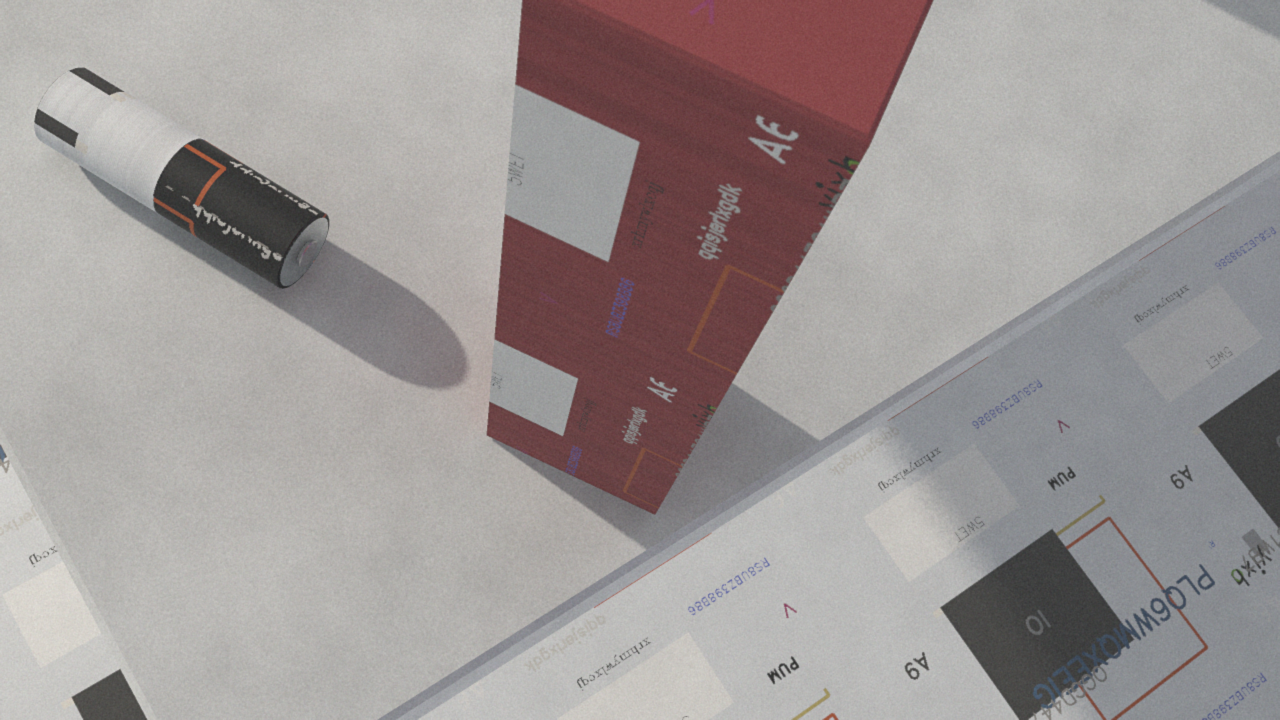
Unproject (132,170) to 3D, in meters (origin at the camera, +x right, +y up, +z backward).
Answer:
(-0.119, 0.044, -0.312)

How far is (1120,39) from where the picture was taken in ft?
1.267

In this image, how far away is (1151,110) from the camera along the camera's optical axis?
379mm

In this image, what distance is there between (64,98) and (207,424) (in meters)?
0.084

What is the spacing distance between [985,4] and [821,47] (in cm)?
24.9

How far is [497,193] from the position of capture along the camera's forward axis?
0.342 meters

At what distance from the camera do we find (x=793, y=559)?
1.048m

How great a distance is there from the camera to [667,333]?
223 millimetres

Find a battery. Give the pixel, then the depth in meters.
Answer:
(181, 176), 0.310 meters

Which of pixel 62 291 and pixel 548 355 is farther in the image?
pixel 62 291

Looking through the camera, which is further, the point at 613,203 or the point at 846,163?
the point at 613,203

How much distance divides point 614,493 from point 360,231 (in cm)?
9.2

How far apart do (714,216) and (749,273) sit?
0.044 feet

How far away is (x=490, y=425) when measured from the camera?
0.310 meters

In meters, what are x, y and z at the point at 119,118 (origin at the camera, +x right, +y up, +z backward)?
(-0.122, 0.057, -0.312)

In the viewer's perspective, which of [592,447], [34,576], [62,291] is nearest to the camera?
[592,447]

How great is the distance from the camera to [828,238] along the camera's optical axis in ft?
1.149

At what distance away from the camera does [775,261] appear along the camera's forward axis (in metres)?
0.187
